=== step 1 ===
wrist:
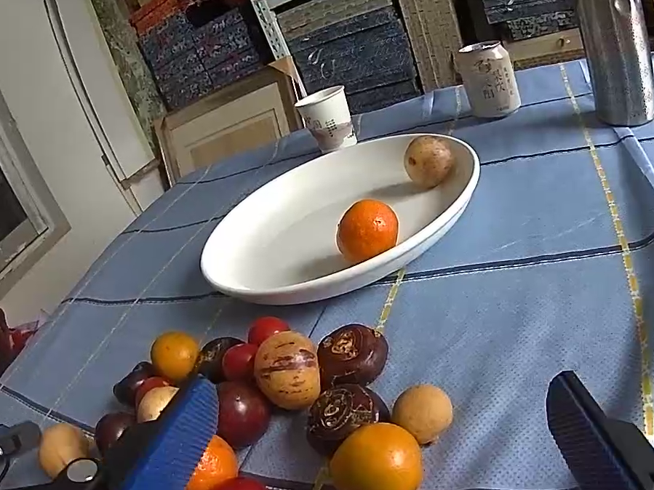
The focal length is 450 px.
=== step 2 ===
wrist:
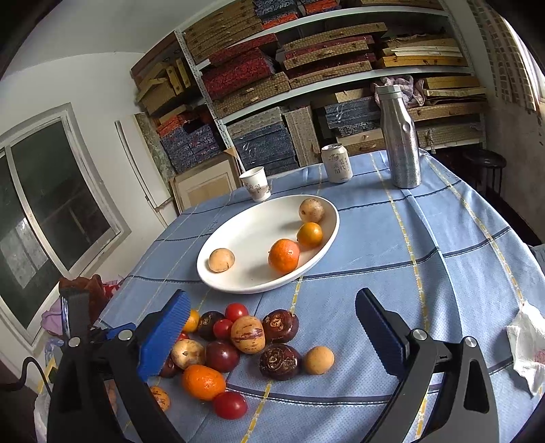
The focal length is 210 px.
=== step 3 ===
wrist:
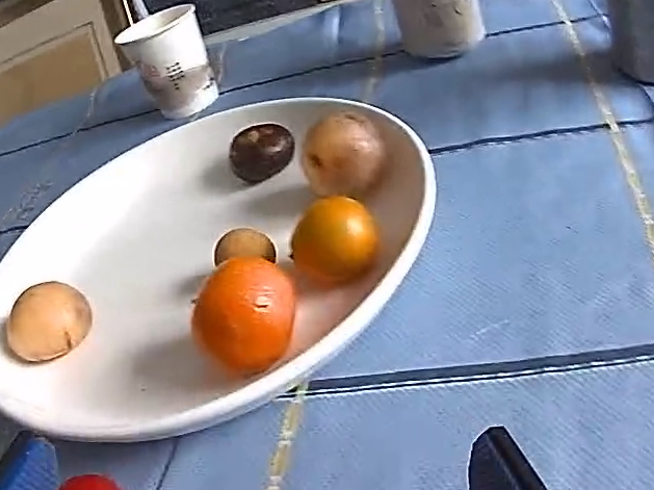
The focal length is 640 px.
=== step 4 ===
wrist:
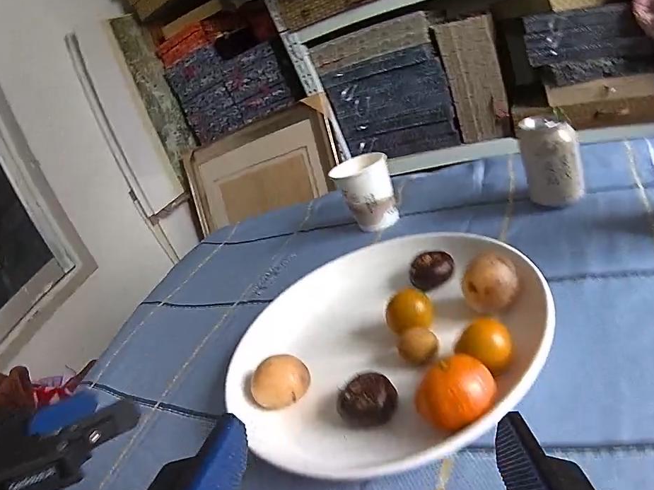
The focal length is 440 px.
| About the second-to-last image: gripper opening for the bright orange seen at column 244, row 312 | 39 mm. |
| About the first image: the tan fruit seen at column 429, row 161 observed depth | 378 mm. |
